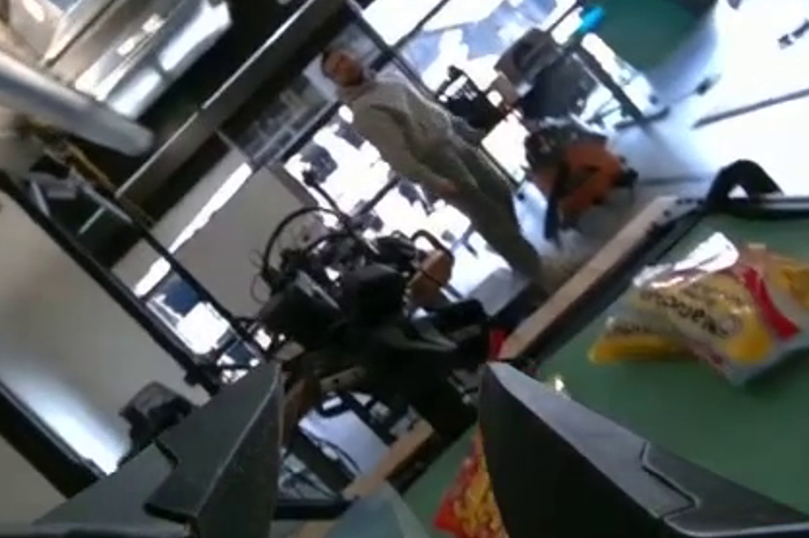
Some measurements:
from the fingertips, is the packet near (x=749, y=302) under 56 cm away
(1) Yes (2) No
(1)
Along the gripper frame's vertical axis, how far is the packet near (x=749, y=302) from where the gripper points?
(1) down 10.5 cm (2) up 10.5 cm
(1)
